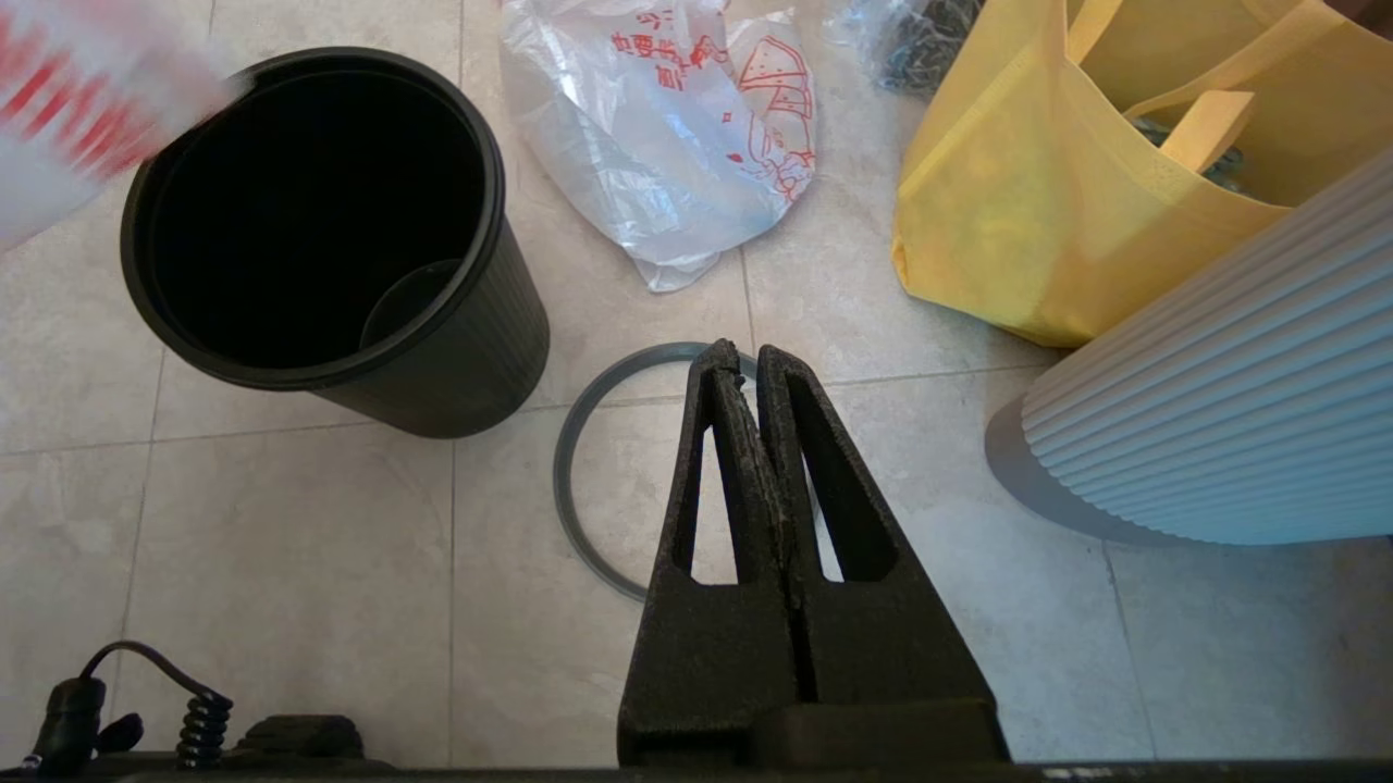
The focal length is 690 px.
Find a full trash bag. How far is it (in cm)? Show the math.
Position in the image: (675, 140)
Opposite edges: (528, 146), (816, 146)
Size in the image = 816 - 528 = 288 px
True size ≈ 27.8 cm
Distance = focal length × true size / size in the image = 690 × 27.8 / 288 = 66.6 cm
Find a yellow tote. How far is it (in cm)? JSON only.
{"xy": [1046, 208], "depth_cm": 52.3}
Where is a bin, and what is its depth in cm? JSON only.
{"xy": [327, 235], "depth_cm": 59.6}
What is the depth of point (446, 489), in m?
0.645
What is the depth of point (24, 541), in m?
0.636
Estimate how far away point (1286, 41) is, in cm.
39.3
